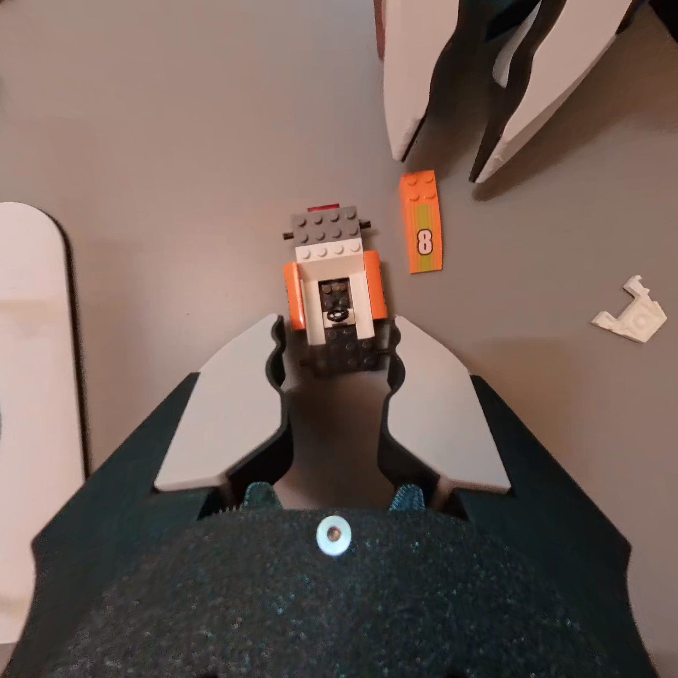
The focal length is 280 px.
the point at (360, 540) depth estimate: 48 millimetres
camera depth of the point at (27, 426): 149 millimetres
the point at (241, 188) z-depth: 154 millimetres
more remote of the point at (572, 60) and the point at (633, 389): The point at (633, 389)
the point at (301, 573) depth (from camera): 44 millimetres
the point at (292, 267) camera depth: 134 millimetres
